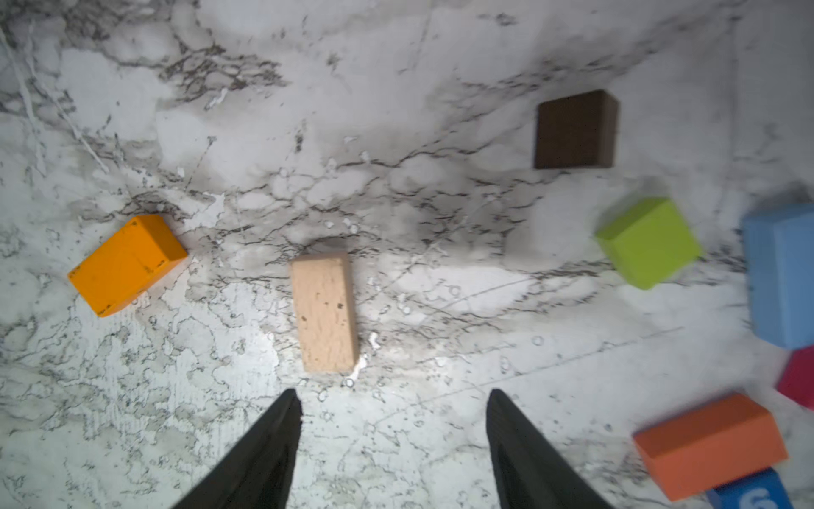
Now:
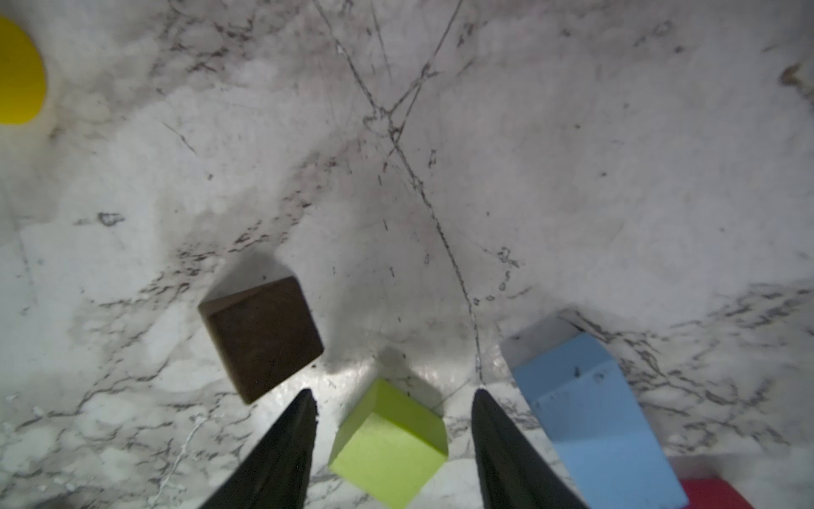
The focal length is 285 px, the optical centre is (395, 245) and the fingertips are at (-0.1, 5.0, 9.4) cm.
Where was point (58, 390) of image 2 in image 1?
[392, 142]
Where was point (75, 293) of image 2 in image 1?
[448, 68]
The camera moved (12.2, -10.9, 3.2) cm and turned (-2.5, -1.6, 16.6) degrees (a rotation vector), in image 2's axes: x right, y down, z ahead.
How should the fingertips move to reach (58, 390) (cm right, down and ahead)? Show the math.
Same point in image 1: (392, 142)
Lens distortion: small
Without the rotation = (392, 142) rotated by (2.5, 1.6, -16.6) degrees = (368, 132)
Shift in x = 368 - 58 = 310 px
Pixels from centre = 368 - 395 = -27 px
Depth = (focal length * move right - pixels from centre * move ahead) / shift = (285 * 12.2 - (-27) * 3.2) / 310 = (3477 - (-86.4)) / 310 = 3563.4 / 310 = 11.5 cm
Right of the camera ~ -13.6 cm
Down from the camera ~ 5.5 cm
From the fingertips = (right, down, depth) - fingertips = (-13.6, 5.5, 11.5) - (-0.1, 5.0, 9.4) = (-13.5, 0.5, 2.1) cm
Between the fingers? no
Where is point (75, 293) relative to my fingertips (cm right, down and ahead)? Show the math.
Same point in image 1: (448, 68)
Lens distortion: small
Without the rotation = (448, 68) rotated by (2.5, 1.6, -16.6) degrees = (401, 41)
Shift in x = 401 - 75 = 326 px
Pixels from centre = 401 - 395 = 6 px
Depth = (focal length * move right - pixels from centre * move ahead) / shift = (285 * 12.2 - 6 * 3.2) / 326 = (3477 - 19.2) / 326 = 3457.8 / 326 = 10.6 cm
Right of the camera = (x - centre x) * depth / focal length = (75 - 395) * 10.6 / 285 = -11.9 cm
Down from the camera = (y - centre y) * depth / focal length = (293 - 245) * 10.6 / 285 = 1.8 cm
From the fingertips = (right, down, depth) - fingertips = (-11.9, 1.8, 10.6) - (-0.1, 5.0, 9.4) = (-11.8, -3.2, 1.2) cm
Between the fingers? no
